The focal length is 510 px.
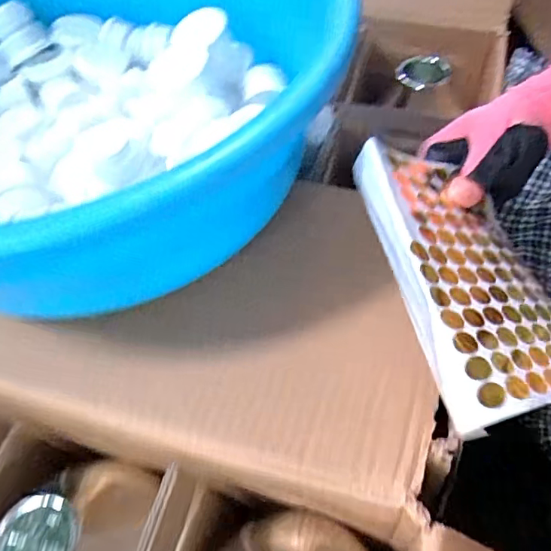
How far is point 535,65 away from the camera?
451 mm

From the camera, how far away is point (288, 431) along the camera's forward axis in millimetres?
297

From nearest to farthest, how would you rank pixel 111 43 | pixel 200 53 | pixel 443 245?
pixel 443 245 < pixel 200 53 < pixel 111 43

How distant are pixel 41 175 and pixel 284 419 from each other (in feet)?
0.82

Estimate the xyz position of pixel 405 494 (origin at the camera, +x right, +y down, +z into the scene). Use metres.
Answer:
(0.071, 0.120, 0.269)

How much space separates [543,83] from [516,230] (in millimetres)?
162

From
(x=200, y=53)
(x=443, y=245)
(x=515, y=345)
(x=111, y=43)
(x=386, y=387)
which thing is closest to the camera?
(x=515, y=345)

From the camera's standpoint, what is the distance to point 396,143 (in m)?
0.48

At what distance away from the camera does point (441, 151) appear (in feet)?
1.09

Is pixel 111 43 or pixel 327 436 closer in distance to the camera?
pixel 327 436

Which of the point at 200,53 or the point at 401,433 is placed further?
the point at 200,53

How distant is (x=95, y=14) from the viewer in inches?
19.17

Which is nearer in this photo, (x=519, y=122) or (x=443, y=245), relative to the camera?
(x=443, y=245)

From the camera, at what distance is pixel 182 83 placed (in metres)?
0.41

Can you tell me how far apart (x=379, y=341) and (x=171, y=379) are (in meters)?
0.13

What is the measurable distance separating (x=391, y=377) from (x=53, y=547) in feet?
0.72

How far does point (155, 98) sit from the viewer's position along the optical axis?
0.42 meters

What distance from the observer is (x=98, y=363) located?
32.7cm

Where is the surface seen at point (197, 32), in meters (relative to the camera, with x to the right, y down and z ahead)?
(-0.059, -0.185, 0.409)

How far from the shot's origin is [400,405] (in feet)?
0.98

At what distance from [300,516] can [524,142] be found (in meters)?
0.29

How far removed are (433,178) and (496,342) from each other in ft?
0.40

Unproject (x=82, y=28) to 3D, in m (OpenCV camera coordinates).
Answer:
(-0.170, -0.218, 0.480)
